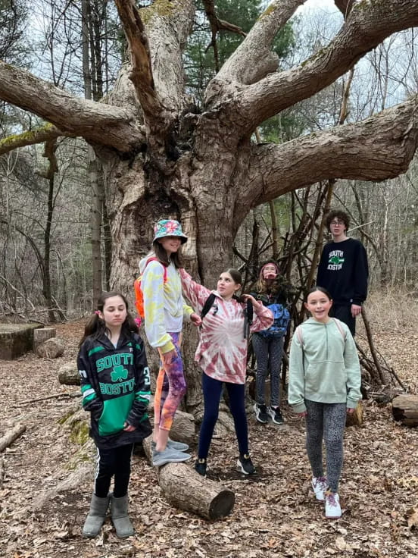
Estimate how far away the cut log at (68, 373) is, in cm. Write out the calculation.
Edges: (71, 362), (71, 385)
Physical size ≈ 29.9 cm
Size in pixels = 385 - 362 = 23 px
Focal length ≈ 470 px
Depth = focal length · physical size / size in pixels = 470 · 29.9 / 23 = 611.0 cm
